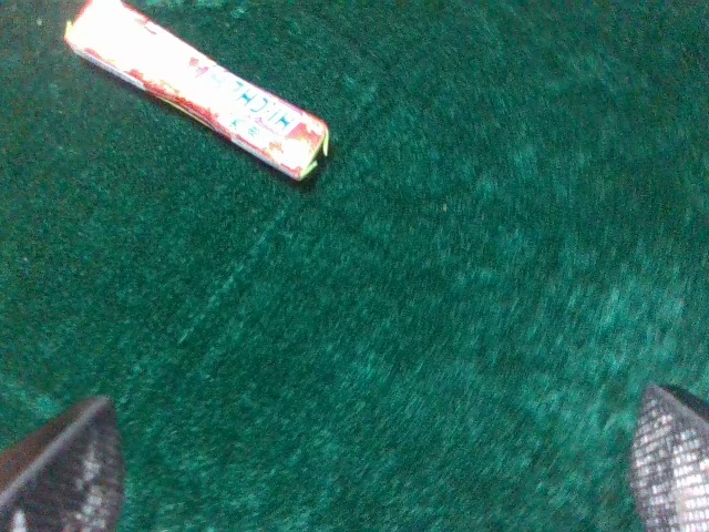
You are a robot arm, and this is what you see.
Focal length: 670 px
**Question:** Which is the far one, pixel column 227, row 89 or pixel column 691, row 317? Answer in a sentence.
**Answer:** Pixel column 691, row 317 is further away.

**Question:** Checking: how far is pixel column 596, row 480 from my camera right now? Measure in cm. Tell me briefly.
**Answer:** Depth: 37.2 cm.

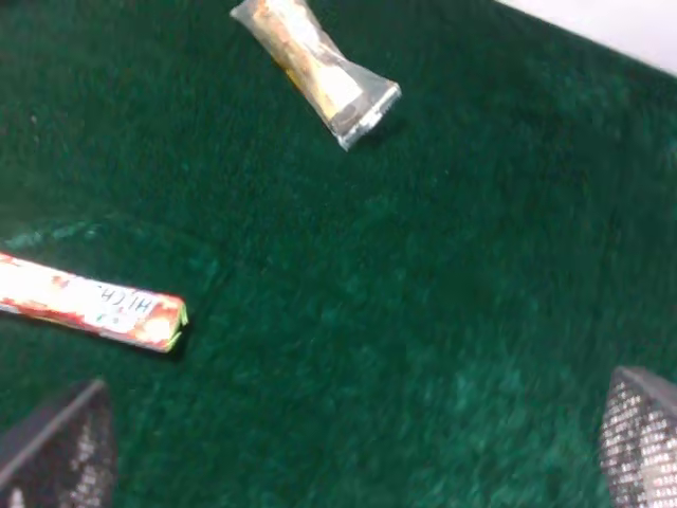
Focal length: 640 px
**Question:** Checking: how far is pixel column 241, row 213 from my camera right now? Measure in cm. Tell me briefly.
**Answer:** Depth: 42.6 cm.

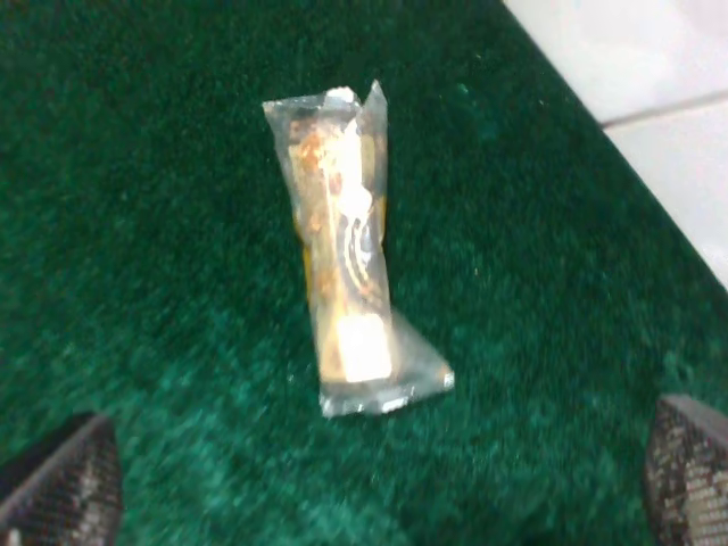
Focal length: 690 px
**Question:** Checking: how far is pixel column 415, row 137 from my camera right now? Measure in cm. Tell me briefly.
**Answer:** Depth: 30.8 cm.

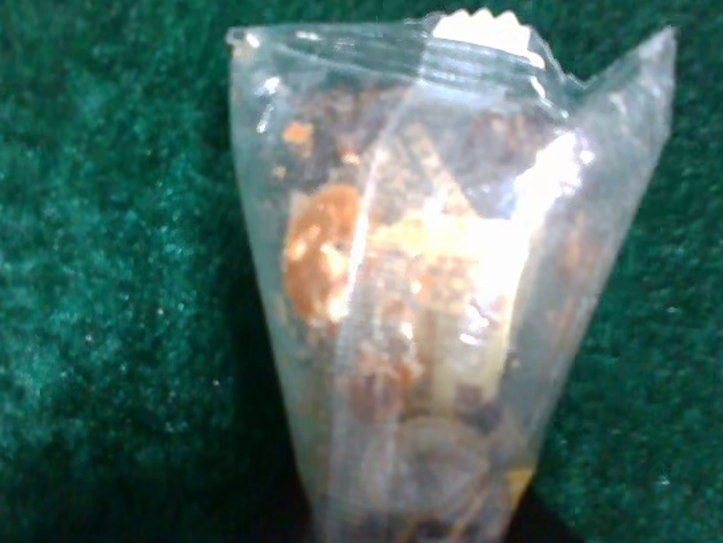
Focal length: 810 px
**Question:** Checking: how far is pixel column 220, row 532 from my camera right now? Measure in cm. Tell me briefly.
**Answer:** Depth: 13.2 cm.

